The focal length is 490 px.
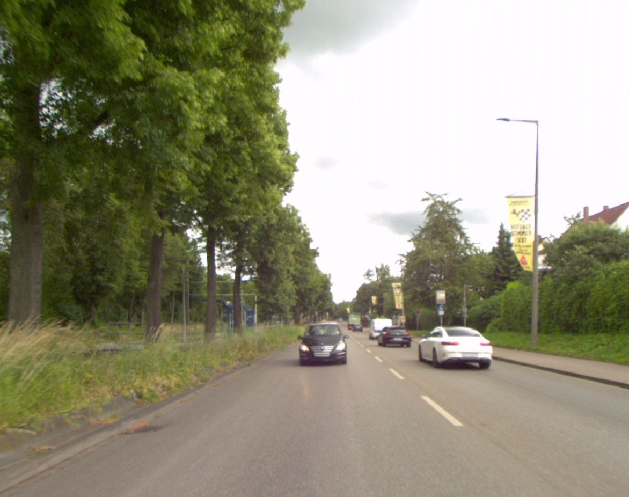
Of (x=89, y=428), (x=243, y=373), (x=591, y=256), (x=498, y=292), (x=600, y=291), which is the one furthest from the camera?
(x=498, y=292)

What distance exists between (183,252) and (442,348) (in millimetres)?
53938

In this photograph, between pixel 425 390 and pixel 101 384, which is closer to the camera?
pixel 101 384

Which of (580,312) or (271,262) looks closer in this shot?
(580,312)

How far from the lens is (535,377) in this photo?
14.0 m

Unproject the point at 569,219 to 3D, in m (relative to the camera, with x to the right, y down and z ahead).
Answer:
(15.85, -1.70, 30.49)

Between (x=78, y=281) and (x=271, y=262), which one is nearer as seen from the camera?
(x=271, y=262)

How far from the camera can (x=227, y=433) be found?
723 cm

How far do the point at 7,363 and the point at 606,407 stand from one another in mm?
10124

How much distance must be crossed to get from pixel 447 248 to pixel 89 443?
44855mm

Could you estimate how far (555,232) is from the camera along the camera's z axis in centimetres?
3060

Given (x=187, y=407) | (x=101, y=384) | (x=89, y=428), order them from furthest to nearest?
(x=187, y=407), (x=101, y=384), (x=89, y=428)

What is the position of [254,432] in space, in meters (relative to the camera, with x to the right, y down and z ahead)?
(-0.92, 2.84, 7.22)

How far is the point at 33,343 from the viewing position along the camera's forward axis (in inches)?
371

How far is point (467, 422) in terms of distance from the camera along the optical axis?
7.57 metres

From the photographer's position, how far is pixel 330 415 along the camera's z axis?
8.45 meters

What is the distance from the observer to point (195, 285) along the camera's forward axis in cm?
6985

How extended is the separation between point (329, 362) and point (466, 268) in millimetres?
31763

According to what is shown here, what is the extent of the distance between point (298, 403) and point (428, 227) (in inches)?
1597

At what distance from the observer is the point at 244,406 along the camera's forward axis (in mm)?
9615

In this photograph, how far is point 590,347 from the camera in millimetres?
18849

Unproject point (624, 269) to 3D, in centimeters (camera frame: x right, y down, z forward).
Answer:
(1242, 88, 1928)

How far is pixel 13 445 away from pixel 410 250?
44154 millimetres
